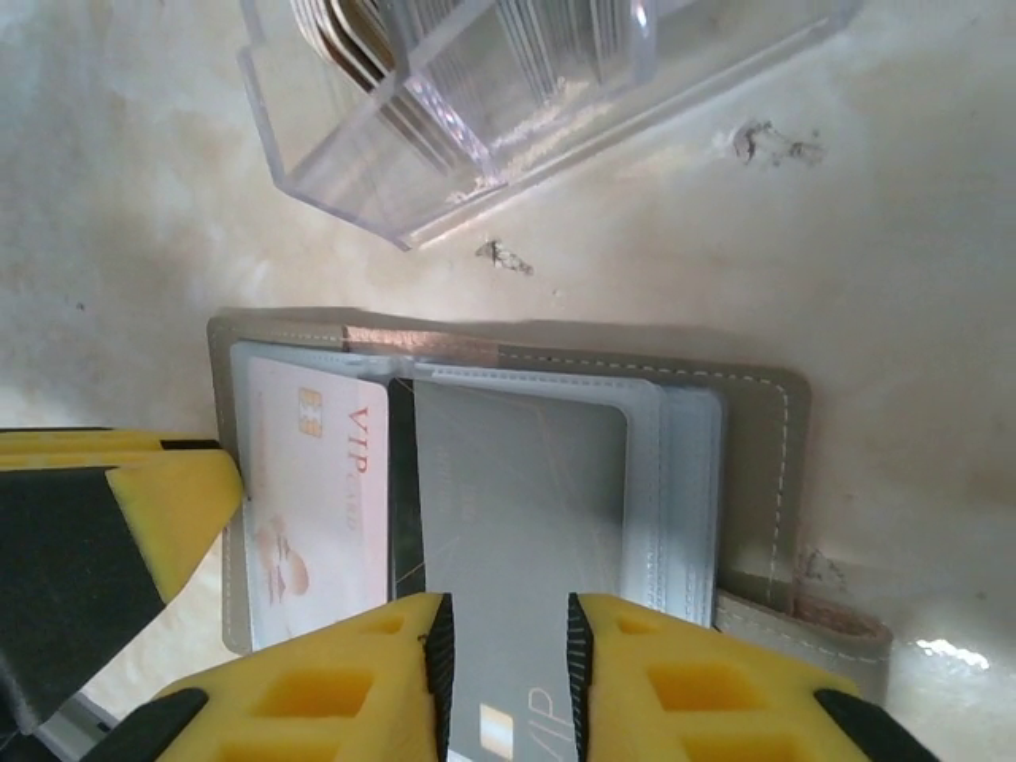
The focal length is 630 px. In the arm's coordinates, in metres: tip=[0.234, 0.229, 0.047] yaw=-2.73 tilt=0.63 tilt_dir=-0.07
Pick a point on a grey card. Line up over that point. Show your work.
Grey card: at (515, 508)
Spot straight below the gripper: (593, 554)
Error right in the picture ≈ -0.017 m
Error up in the picture ≈ 0.005 m
Picture right, in the arm's axes = (cos(yaw), sin(yaw)) = (cos(-2.73), sin(-2.73)) = (-0.916, -0.400)
Picture up, in the arm's axes = (-sin(yaw), cos(yaw)) = (0.400, -0.916)
Move = error right * picture right + error up * picture up = -0.017 * (-0.916, -0.400) + 0.005 * (0.400, -0.916) = (0.018, 0.002) m
Goal = tip + move = (0.234, 0.229) + (0.018, 0.002) = (0.252, 0.231) m
Distance to move = sqrt(0.018^2 + 0.002^2) = 0.018 m
Lined up already (within 0.02 m)? 0.018 < 0.02, so yes
